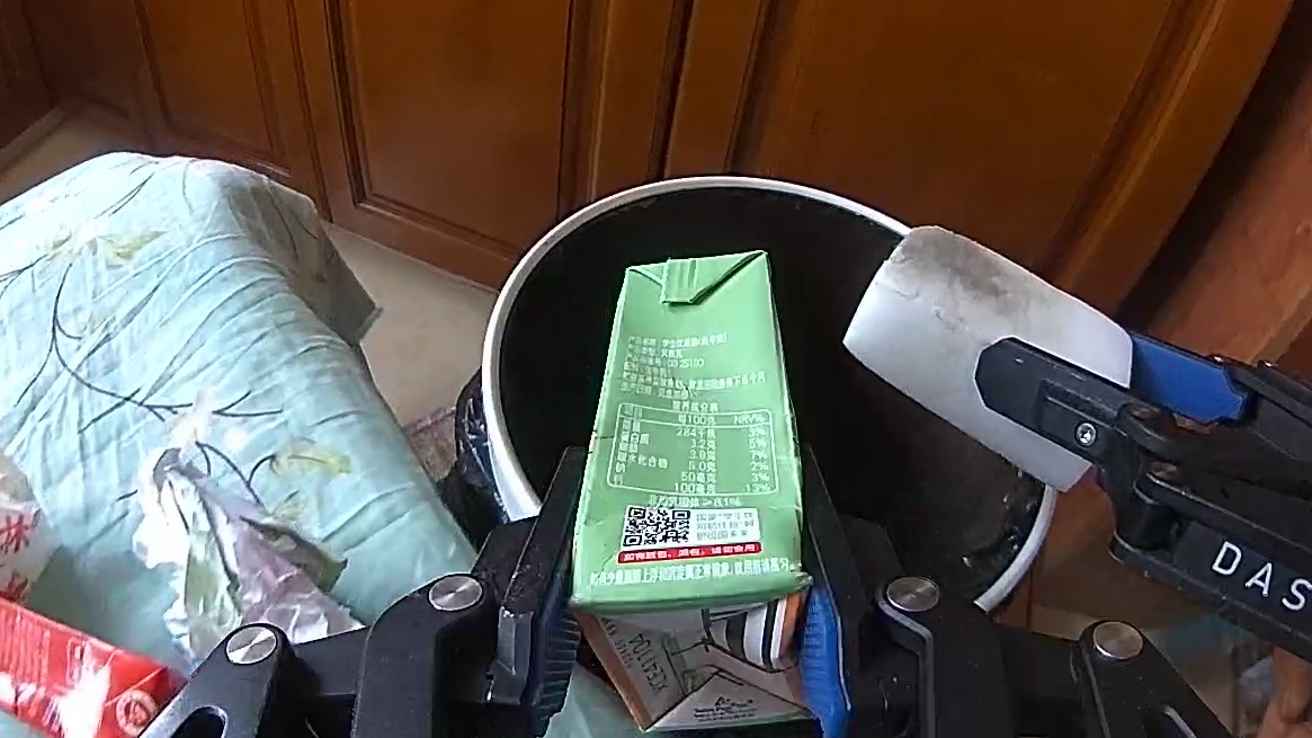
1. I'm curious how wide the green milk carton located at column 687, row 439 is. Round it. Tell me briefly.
Around 0.03 metres, I'd say.
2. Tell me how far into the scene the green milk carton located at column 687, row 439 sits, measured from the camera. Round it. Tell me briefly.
Maybe 0.11 metres.
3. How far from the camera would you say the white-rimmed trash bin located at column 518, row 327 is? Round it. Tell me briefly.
I'd say 0.23 metres.
